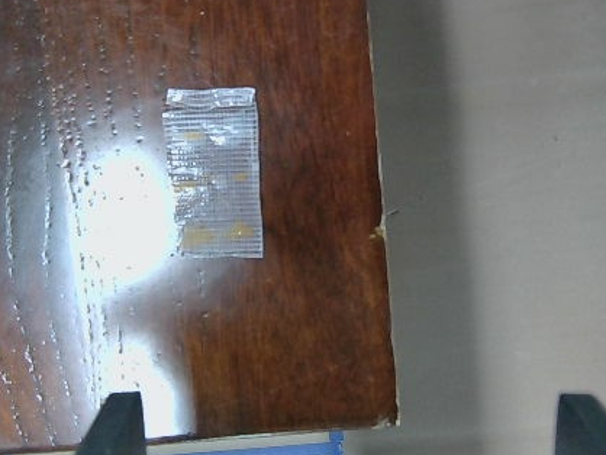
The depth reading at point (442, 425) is 47.5 cm.
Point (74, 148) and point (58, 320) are 6.4 cm apart.
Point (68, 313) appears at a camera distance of 24.4 cm.
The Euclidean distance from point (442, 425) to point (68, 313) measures 31.2 cm.
